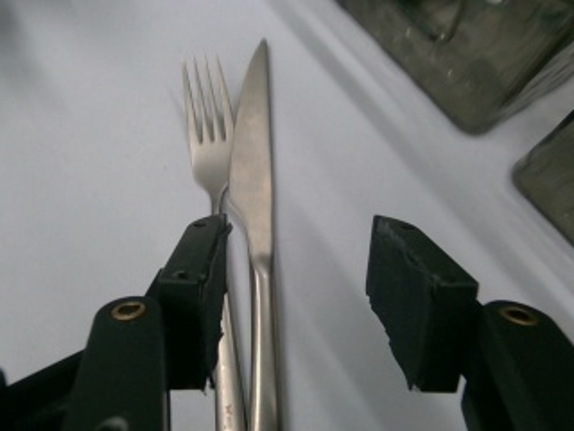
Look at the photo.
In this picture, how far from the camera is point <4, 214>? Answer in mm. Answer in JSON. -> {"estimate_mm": 187}
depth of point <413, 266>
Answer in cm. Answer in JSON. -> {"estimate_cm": 8.1}
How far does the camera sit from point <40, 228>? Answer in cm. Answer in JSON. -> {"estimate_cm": 18.3}
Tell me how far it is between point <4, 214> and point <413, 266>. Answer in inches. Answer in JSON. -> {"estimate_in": 7.8}
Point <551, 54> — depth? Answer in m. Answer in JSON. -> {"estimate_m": 0.139}
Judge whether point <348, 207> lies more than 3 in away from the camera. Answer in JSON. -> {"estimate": true}
